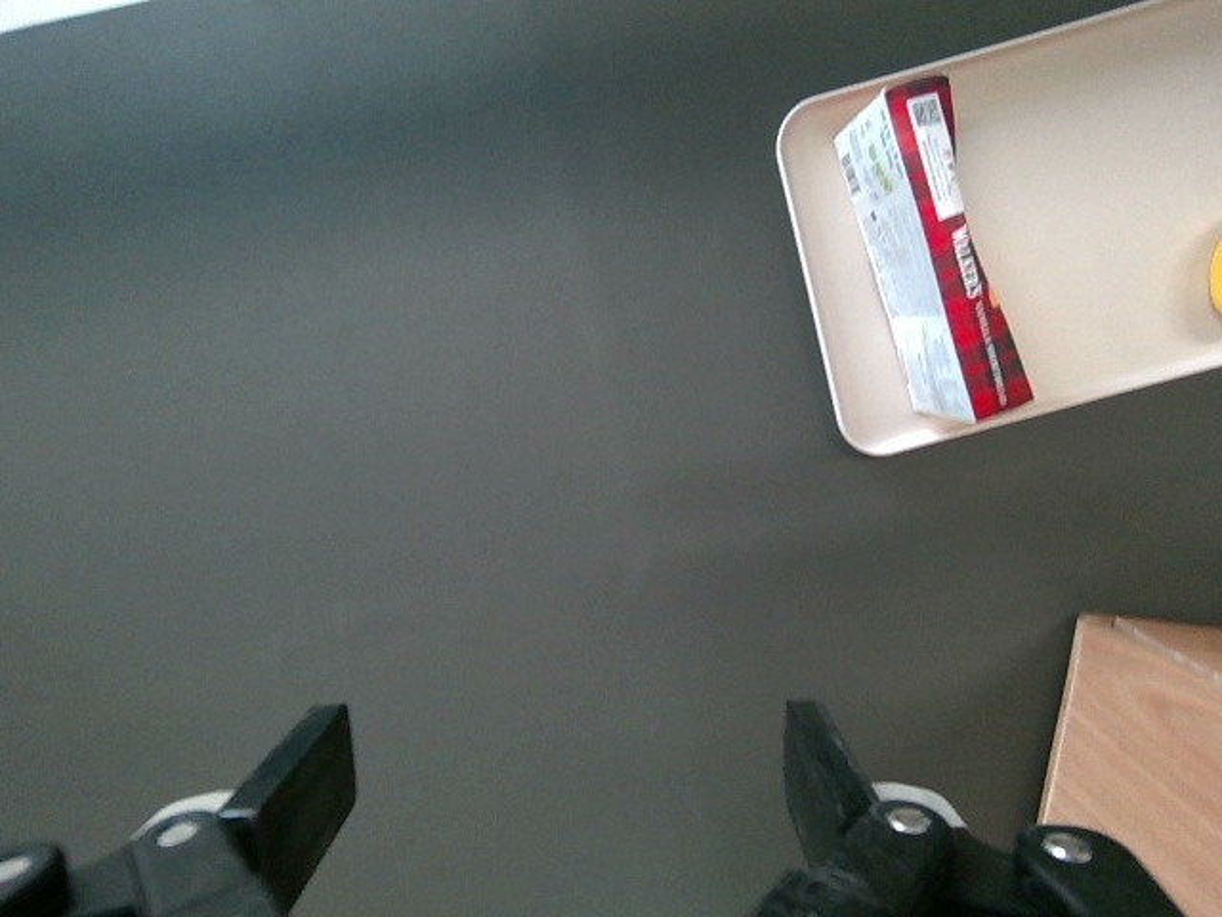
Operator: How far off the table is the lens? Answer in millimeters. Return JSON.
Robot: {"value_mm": 571}
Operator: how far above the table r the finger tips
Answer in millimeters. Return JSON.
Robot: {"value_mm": 417}
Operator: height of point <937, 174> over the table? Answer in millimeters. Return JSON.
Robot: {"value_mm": 104}
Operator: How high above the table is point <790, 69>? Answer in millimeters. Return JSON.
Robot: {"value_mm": 0}
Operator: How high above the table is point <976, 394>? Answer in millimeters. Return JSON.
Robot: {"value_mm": 104}
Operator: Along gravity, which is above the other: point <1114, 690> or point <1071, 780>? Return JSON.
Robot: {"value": "point <1114, 690>"}
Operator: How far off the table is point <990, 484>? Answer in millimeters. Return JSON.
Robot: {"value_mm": 0}
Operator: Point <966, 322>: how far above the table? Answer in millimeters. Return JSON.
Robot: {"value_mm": 103}
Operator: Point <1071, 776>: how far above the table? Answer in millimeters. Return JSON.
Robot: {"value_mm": 48}
